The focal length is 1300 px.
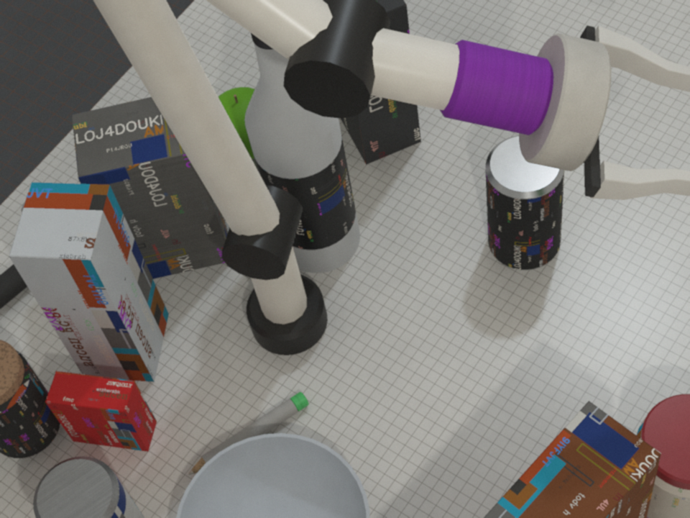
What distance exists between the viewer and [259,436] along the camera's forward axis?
106.4cm

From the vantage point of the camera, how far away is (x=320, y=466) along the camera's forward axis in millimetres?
1066

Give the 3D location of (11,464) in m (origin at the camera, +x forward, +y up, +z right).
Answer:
(1.133, -0.179, -0.291)

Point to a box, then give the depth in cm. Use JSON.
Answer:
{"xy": [151, 185], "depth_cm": 110.1}

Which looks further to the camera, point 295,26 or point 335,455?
point 335,455

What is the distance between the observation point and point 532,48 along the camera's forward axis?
51.76 inches

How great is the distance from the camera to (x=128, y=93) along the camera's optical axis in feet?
4.41

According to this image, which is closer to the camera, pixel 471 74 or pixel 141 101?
pixel 471 74

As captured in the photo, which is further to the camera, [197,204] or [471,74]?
[197,204]

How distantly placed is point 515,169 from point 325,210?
16.6 cm

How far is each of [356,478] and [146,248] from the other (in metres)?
0.30

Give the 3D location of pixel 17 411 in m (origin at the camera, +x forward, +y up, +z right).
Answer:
(1.068, -0.125, -0.269)

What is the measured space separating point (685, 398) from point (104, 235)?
460mm

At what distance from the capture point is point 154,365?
1.16 m

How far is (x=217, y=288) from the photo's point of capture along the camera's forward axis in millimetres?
1205

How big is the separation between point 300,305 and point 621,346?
280 millimetres

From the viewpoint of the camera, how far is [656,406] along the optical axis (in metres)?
0.97

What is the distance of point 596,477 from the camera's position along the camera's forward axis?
84.0cm
